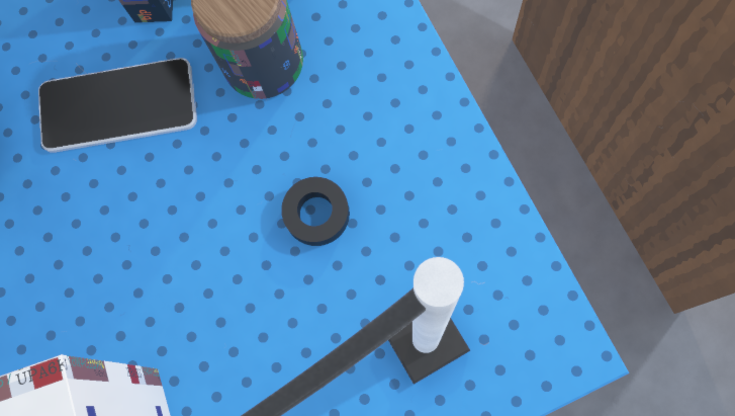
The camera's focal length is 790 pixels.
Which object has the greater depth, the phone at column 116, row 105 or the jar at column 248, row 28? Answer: the phone
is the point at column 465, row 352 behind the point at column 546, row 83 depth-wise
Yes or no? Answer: no
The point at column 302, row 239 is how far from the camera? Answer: 27.9 inches
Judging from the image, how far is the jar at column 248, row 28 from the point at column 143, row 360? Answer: 12.3 inches
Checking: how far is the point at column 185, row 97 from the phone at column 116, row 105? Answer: 2.7 inches
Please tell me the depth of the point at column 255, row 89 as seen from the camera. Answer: 28.9 inches
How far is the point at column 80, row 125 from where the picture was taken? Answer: 29.9 inches
